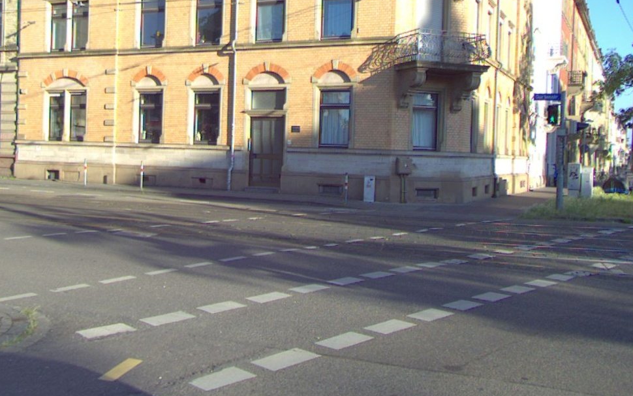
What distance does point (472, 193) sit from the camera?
23561 mm

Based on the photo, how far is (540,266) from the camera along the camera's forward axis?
1016 cm

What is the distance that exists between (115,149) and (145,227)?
12341mm

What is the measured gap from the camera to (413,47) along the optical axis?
2153 cm

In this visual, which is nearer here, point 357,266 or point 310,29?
point 357,266

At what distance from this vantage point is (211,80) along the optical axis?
2304 cm

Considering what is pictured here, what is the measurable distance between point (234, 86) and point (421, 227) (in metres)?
10.3

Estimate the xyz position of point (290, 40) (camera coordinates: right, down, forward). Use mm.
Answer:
(-872, -5155, 22081)

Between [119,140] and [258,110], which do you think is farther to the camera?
[119,140]

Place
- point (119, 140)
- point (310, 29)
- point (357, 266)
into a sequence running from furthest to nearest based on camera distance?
point (119, 140) > point (310, 29) > point (357, 266)

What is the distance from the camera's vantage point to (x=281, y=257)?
965cm

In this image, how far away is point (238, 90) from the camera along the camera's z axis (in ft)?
74.4

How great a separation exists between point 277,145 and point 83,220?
34.0 ft

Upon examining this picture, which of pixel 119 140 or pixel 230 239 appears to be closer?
pixel 230 239

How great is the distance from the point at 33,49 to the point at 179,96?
696 centimetres

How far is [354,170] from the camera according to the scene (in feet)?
71.7

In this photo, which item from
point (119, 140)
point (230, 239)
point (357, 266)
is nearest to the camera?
point (357, 266)

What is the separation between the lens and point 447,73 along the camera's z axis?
22201 millimetres

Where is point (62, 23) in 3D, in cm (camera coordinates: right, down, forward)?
(-1028, -684, 2483)

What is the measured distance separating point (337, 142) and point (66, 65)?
1110 centimetres

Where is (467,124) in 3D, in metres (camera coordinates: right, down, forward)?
(4.95, -2.41, 23.18)

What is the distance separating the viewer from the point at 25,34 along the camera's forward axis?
81.0 ft

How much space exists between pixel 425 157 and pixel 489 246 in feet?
32.9
